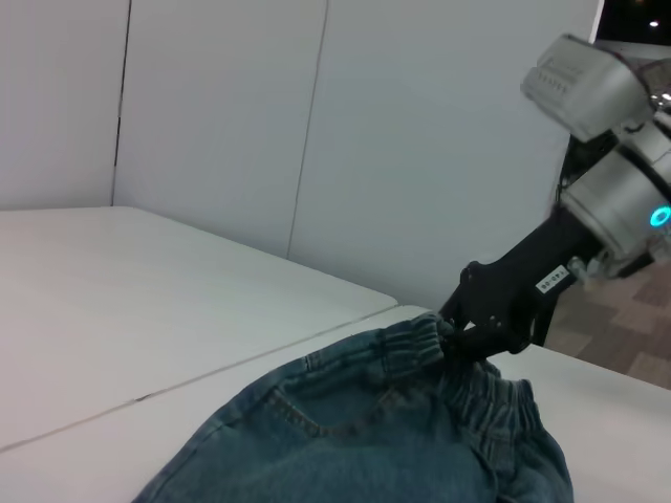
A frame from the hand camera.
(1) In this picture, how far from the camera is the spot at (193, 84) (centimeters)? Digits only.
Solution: 111
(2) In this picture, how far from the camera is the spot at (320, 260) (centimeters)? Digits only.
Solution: 102
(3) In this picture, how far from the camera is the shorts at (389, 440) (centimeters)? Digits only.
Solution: 46
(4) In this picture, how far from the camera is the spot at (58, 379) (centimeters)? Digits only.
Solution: 52
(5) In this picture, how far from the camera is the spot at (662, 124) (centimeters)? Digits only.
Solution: 40
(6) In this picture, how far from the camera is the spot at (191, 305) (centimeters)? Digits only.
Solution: 75
